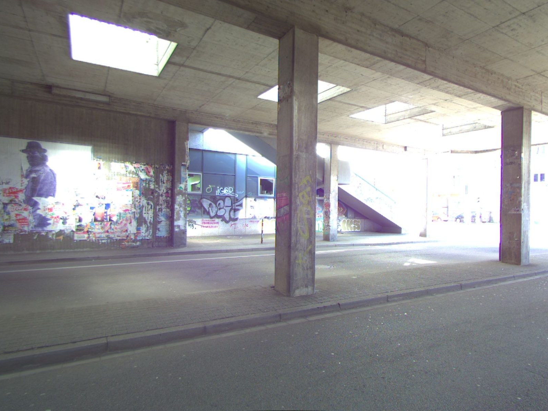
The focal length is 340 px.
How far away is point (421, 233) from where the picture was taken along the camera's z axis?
19.3m

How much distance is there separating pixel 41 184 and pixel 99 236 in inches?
87.5

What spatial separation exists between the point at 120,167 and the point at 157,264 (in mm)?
4609

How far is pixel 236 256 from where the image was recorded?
10.3 m

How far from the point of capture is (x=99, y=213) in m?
11.5

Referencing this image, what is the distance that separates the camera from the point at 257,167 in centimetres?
1804

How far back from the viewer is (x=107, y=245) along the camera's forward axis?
11567 millimetres

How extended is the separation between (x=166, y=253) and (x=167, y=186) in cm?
255

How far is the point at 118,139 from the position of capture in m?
11.7

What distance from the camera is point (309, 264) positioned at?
8.66m

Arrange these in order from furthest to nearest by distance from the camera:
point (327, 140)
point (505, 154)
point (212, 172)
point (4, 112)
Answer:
point (212, 172)
point (327, 140)
point (4, 112)
point (505, 154)

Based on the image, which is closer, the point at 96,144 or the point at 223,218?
the point at 96,144

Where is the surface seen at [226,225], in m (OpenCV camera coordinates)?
(-2.41, 1.00, 17.26)

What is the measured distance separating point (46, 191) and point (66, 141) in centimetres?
162

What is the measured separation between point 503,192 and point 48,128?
13.5 metres

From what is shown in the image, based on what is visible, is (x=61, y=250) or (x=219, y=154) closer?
(x=61, y=250)

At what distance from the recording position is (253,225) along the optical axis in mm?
17980

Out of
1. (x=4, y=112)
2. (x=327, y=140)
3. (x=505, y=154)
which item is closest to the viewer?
(x=505, y=154)

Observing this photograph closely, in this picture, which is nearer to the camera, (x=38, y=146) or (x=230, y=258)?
(x=230, y=258)

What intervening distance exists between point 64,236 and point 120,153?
308cm

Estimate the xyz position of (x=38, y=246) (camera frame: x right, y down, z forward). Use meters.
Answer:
(-7.19, 1.21, 10.70)

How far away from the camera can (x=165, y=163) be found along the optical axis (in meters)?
12.5

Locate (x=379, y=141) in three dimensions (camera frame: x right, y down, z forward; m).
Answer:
(5.55, -3.21, 17.43)
